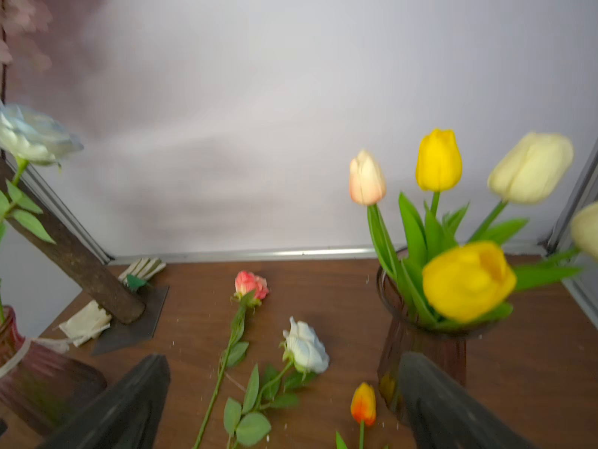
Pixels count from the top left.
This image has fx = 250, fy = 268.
To get to the yellow tulip @ (469, 278) in this view, which way must the cream tulip @ (367, 181) slide, left or right?
right
On which side of the gripper's jaws does the orange tulip @ (364, 396) appear in the photo, left or right?
right
Would a robot that picked up the yellow tulip @ (469, 278) and carried it to the orange tulip @ (364, 396) need to move it farther from the camera or closer to the camera?
farther
The yellow tulip @ (469, 278) is the target. Does the cream tulip @ (367, 181) need to go farther from the camera or closer to it to reach it? Answer with one word.
closer
To get the orange tulip @ (364, 396) onto the cream tulip @ (367, 181), is the required image direction down or up?
up
To put the cream tulip @ (367, 181) at the yellow tulip @ (469, 278), which way in the frame must it move? Answer with up or down.
down
